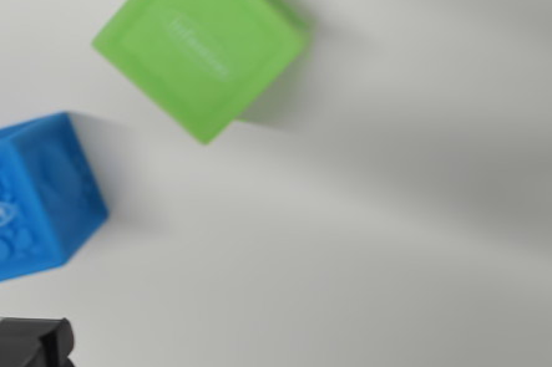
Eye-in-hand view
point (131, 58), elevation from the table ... 52 mm
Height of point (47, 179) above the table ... 38 mm
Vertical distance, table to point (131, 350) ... 0 mm
